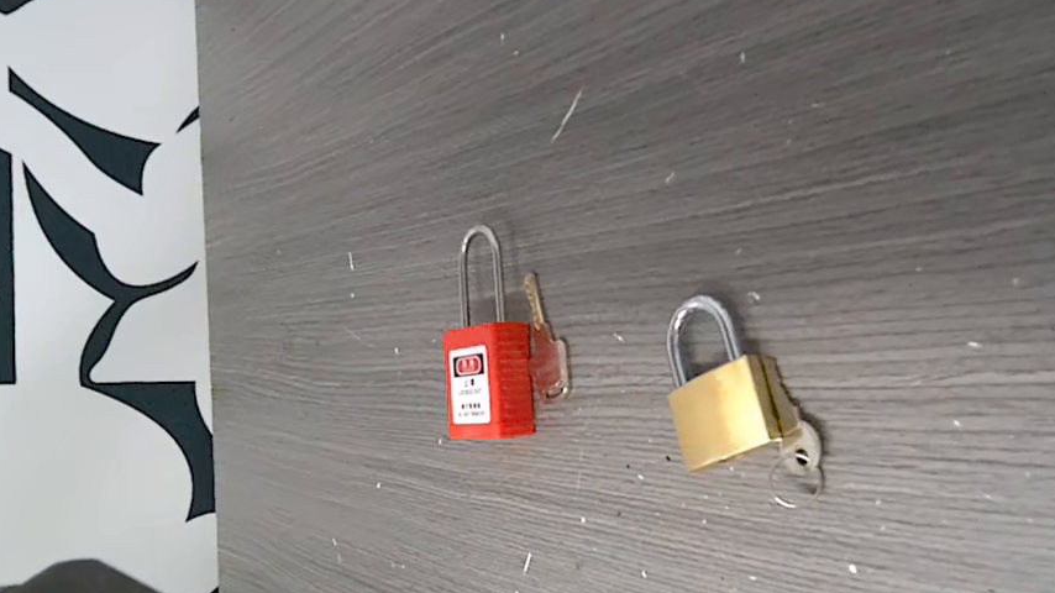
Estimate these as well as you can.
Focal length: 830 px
### To push the red padlock at <486, 351> away from the brass padlock at <733, 413>, should I put my hand on the right or left side of the red padlock at <486, 351>, as seen from the camera? Return JSON.
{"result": "right"}

### Going sideways from the right border of the picture to the red padlock at <486, 351>, would the path cross the brass padlock at <733, 413>'s horizontal position? Return JSON.
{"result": "yes"}

